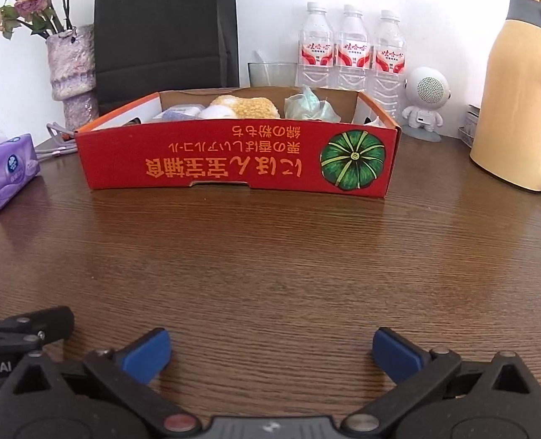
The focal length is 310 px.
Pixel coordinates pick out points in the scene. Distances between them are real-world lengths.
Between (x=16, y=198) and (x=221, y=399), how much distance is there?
40.2 centimetres

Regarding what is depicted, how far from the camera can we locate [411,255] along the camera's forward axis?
214mm

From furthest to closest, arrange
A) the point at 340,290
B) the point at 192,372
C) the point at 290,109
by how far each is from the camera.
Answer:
1. the point at 290,109
2. the point at 340,290
3. the point at 192,372

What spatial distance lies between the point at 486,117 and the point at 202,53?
1.458 ft

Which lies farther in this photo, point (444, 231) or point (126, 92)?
point (126, 92)

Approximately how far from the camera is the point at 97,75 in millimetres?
475

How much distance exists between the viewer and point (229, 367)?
138 mm

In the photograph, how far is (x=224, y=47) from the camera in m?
0.455

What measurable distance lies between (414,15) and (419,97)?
16.9cm

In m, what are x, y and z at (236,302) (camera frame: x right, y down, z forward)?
(-0.020, 0.048, 0.177)

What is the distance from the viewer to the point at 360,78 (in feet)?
1.569

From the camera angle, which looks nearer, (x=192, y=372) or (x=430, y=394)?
(x=430, y=394)

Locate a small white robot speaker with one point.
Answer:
(426, 98)

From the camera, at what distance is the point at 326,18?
451 millimetres

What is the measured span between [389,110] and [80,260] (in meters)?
0.516

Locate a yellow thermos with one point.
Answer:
(523,90)

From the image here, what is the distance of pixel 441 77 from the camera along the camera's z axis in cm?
43.8

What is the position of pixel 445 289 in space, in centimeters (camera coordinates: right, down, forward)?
(11.8, 4.4, 18.2)

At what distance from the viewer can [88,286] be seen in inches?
7.31
